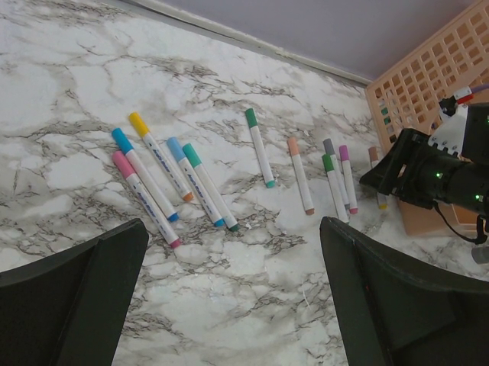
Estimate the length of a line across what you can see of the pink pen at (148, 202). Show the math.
Physical size ~ 12.4 cm
Endpoints: (115, 152), (177, 246)
Size in pixels = sqrt((177 - 115)**2 + (246 - 152)**2) = 113 px
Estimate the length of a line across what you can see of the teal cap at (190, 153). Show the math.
Physical size ~ 3.0 cm
Endpoints: (185, 144), (197, 165)
Size in pixels = sqrt((197 - 185)**2 + (165 - 144)**2) = 24 px
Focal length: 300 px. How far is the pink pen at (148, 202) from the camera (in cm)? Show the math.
Distance = focal length * physical size / size in pixels = 300 * 12.4 / 113 = 32.9 cm
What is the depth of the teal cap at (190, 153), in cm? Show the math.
Distance = focal length * physical size / size in pixels = 300 * 3.0 / 24 = 37.5 cm
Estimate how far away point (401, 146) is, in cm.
42.4
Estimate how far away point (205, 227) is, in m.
0.35
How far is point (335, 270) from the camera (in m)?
0.13
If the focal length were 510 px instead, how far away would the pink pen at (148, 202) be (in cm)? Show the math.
Distance = focal length * physical size / size in pixels = 510 * 12.4 / 113 = 56.0 cm
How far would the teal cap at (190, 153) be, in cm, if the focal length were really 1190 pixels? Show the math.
Distance = focal length * physical size / size in pixels = 1190 * 3.0 / 24 = 148.8 cm
